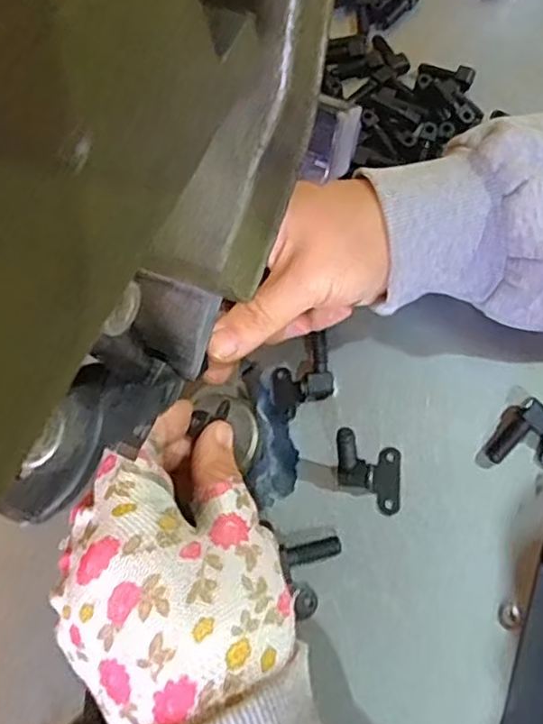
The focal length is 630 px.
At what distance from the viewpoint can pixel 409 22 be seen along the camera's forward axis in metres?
0.392

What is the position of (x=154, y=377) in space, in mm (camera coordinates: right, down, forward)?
(-38, 3, 217)

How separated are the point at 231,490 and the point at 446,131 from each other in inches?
9.43

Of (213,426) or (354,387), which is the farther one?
(354,387)

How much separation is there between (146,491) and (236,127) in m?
0.141

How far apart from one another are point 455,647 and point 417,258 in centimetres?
16.8

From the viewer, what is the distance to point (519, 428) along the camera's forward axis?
312 millimetres

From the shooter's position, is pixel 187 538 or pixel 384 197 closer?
pixel 187 538

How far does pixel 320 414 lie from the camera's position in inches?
13.19

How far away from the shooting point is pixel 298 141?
155 mm

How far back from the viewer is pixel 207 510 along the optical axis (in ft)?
0.848

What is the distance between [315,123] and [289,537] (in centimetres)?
21.9

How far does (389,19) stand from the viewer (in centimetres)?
39.9

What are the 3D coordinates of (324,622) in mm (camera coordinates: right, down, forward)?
(24, 110, 312)

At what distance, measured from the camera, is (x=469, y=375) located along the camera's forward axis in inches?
13.05

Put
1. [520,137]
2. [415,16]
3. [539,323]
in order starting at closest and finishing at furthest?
[520,137] → [539,323] → [415,16]

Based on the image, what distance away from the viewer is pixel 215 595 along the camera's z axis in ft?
0.751

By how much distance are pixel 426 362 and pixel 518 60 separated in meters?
0.219

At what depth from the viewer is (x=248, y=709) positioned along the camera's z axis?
0.725 feet

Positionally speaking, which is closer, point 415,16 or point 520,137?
point 520,137

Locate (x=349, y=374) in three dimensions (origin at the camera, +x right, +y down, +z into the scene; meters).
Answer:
(0.041, 0.004, 0.339)

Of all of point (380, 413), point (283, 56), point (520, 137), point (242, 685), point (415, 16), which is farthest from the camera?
point (415, 16)

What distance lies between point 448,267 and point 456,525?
4.77 inches
